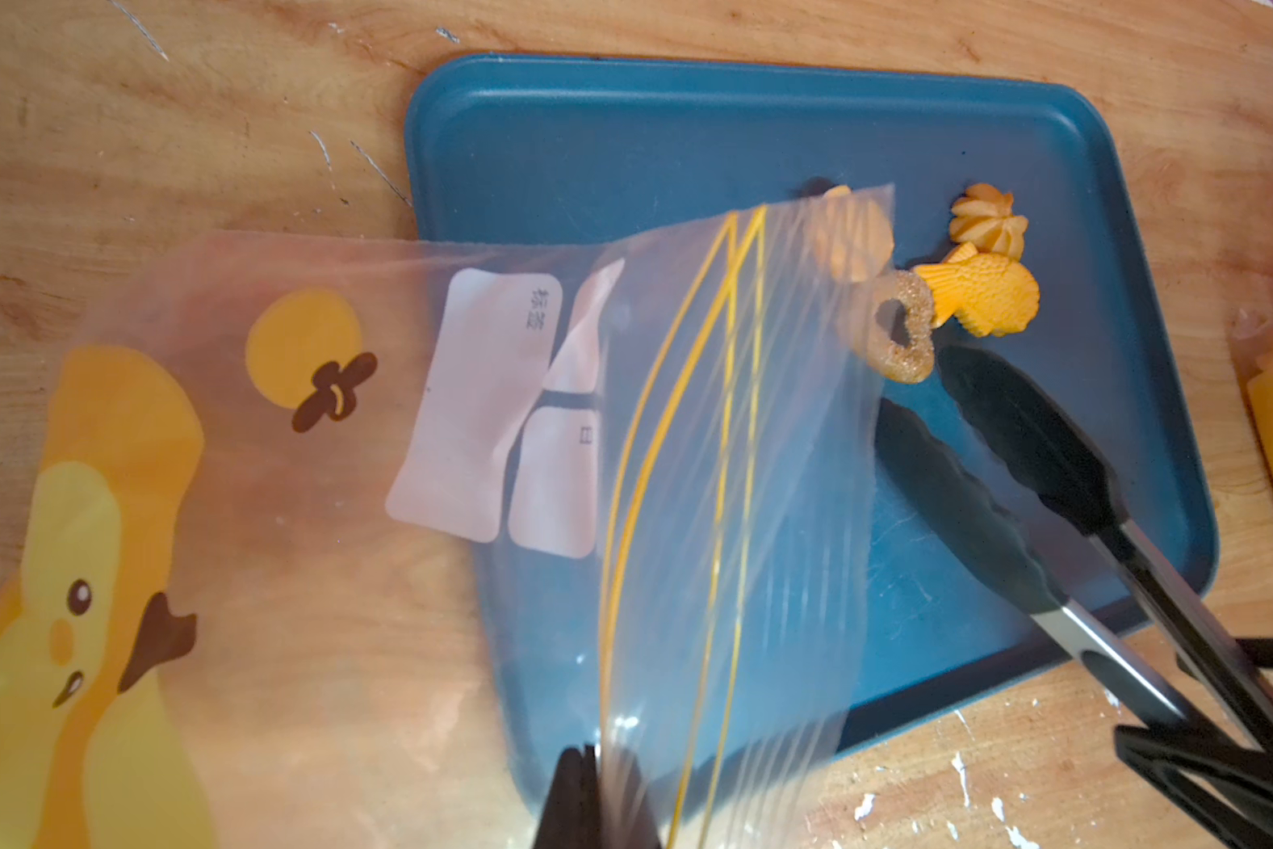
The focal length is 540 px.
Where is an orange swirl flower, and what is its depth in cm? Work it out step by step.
Pixel: (986, 220)
Edge pixels: (952, 210), (1027, 229)
Size in the image = sqrt((1027 - 952)**2 + (229 - 210)**2) = 77 px
Actual size ~ 3.8 cm
Distance = focal length * actual size / size in the image = 540 * 3.8 / 77 = 26.6 cm
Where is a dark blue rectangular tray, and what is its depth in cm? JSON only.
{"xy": [617, 128], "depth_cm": 22.6}
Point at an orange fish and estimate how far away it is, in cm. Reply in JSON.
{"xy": [982, 296], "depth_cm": 25.3}
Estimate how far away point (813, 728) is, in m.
0.220
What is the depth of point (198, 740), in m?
0.163
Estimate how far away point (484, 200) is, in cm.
20.6
